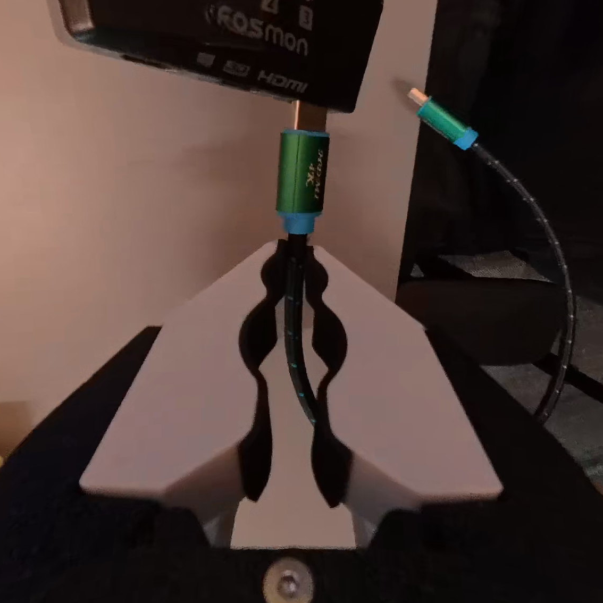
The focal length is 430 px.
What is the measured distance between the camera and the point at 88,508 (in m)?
0.062

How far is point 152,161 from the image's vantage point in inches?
8.91

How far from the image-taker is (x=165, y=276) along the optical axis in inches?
10.09

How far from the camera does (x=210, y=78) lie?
0.341 feet

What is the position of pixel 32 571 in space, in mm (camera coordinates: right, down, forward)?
(-34, 34, 55)

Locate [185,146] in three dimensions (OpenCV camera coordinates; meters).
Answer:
(-0.063, -0.085, 0.229)

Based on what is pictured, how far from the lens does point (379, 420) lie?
7.6cm

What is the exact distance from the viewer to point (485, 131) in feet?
1.085

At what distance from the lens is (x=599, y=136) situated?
0.842 ft

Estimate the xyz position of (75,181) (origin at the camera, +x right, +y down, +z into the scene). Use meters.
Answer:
(-0.117, -0.063, 0.216)

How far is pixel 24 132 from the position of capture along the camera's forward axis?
0.656 ft

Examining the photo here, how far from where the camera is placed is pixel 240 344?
0.300 feet
